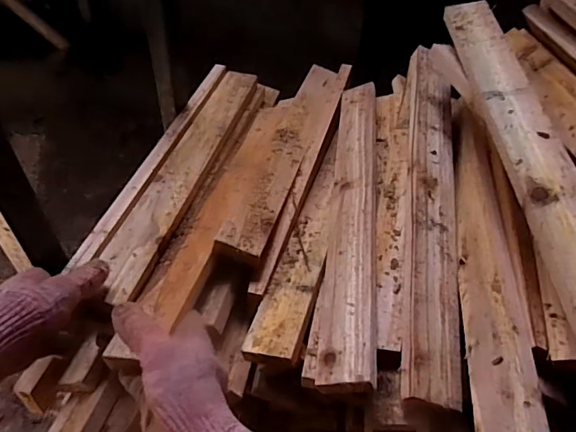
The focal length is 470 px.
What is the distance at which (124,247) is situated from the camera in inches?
19.67

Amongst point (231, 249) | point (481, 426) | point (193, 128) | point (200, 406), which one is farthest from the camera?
point (193, 128)

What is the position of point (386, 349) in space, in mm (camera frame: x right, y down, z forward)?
(94, 128, 453)

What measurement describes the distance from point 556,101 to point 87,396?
58.8 centimetres

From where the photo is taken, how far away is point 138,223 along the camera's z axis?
0.526m

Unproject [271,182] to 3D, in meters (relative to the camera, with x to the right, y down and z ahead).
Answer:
(-0.021, -0.042, 0.598)

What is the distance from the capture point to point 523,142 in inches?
18.14

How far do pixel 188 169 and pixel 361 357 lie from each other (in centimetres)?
32.7

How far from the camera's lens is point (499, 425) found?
1.162 ft

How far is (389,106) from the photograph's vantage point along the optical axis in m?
0.726

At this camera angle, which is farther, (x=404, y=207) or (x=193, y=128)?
(x=193, y=128)

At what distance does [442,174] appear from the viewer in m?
0.564

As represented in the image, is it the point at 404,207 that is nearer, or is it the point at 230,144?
the point at 404,207

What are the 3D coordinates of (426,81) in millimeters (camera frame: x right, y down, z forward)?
(193, -187, 658)

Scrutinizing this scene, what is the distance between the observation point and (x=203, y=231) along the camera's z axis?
1.786ft

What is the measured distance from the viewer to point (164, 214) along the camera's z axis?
54.1 cm

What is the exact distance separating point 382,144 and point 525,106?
22.3 centimetres

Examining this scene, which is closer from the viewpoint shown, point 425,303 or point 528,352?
point 528,352

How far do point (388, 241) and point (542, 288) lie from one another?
0.163 metres

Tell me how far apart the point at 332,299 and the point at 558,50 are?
0.435 m

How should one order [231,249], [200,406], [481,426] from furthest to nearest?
[231,249] → [481,426] → [200,406]

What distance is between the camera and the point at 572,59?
1.844 ft

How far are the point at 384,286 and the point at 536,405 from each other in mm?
180
